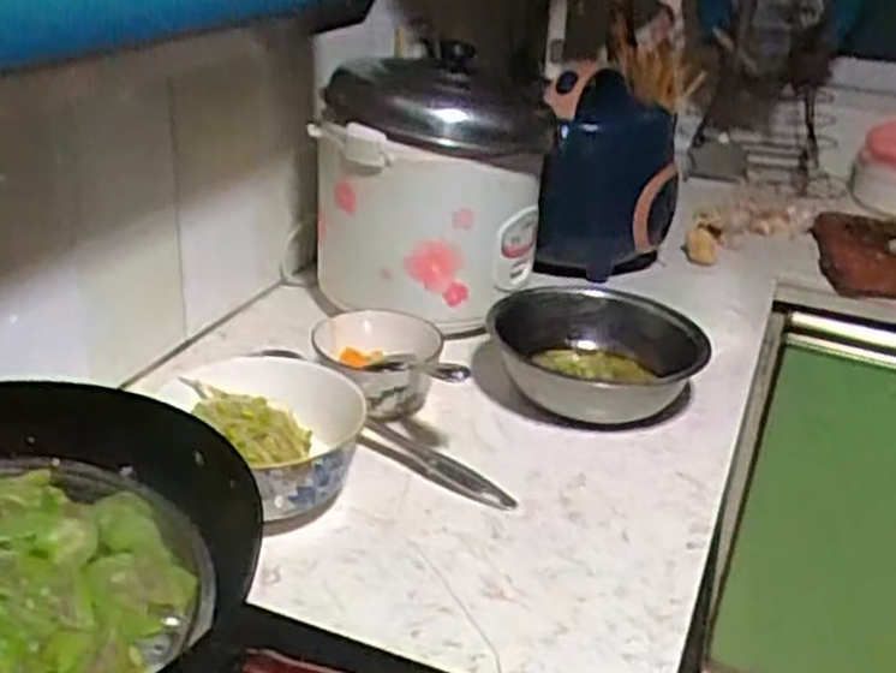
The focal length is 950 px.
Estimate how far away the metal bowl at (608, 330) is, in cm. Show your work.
Edge pixels: (486, 317), (709, 362)
Actual size ≈ 24.3 cm
Size in the image = sqrt((709 - 486)^2 + (362 - 317)^2) = 227 px
Depth = focal length * actual size / size in the image = 950 * 24.3 / 227 = 101.7 cm
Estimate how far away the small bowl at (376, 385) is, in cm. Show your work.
Edge pixels: (311, 346), (443, 346)
Actual size ≈ 13.1 cm
Size in the image = 443 - 311 = 132 px
Depth = focal length * actual size / size in the image = 950 * 13.1 / 132 = 94.3 cm
